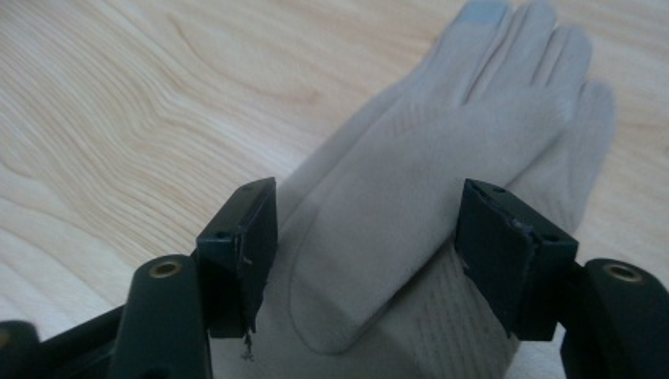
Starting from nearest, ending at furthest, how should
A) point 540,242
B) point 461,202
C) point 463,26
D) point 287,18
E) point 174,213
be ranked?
point 540,242
point 461,202
point 174,213
point 463,26
point 287,18

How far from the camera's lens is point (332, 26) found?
0.17 meters

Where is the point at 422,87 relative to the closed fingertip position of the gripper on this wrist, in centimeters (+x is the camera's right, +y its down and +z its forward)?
(2.5, -4.5, 1.9)

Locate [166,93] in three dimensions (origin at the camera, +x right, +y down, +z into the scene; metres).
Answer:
(-0.073, -0.042, 0.149)

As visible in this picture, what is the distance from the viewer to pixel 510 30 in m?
0.14

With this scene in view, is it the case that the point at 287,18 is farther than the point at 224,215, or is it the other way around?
the point at 287,18

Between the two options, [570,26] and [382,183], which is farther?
[570,26]

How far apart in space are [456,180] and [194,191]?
9.1 cm

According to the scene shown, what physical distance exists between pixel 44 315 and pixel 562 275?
0.462 feet

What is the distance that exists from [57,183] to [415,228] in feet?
0.43

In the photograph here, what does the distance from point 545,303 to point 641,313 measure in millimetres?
15

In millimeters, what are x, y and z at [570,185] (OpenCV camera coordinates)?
(75, -1, 108)

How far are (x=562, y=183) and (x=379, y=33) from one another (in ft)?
0.35

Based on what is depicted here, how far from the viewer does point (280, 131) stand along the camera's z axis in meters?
0.14

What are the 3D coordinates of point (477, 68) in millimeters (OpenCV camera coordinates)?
(55, -46, 130)

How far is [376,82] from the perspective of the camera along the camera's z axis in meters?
0.15

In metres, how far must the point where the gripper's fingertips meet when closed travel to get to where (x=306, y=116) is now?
0.05

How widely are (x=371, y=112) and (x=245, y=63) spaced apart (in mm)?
67

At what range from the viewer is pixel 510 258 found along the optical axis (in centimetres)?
6.8

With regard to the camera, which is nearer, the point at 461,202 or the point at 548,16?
the point at 461,202

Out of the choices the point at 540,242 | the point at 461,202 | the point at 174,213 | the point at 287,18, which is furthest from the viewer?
the point at 287,18

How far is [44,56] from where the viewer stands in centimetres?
16.3

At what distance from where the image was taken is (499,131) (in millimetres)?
110

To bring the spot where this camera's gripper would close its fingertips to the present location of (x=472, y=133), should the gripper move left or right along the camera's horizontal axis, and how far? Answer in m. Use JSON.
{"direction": "right", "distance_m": 0.036}

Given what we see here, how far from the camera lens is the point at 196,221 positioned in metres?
0.12

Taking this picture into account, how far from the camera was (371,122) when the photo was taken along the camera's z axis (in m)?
0.13

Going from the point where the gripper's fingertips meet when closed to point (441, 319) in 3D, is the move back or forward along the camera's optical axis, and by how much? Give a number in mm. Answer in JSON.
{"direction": "back", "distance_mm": 25}
